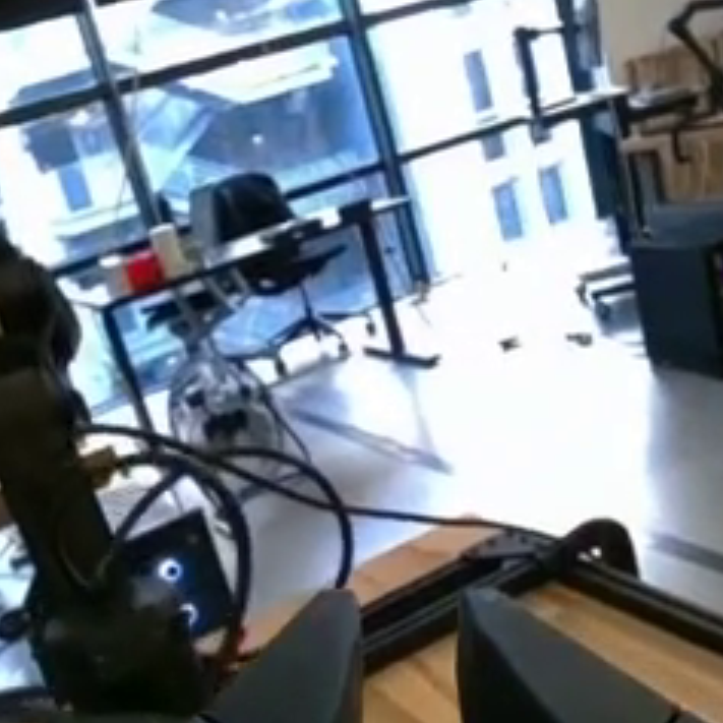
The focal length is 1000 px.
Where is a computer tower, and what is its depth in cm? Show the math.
Pixel: (697, 276)
Opposite edges: (694, 241), (712, 374)
Span in pixels = sqrt((712 - 694)**2 + (374 - 241)**2) = 134 px
Real span ~ 47.3 cm
Distance from the camera = focal length * real span / span in pixels = 1000 * 47.3 / 134 = 353.0 cm
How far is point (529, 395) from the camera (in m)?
3.967
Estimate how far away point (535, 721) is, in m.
0.076
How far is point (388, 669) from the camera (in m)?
0.779
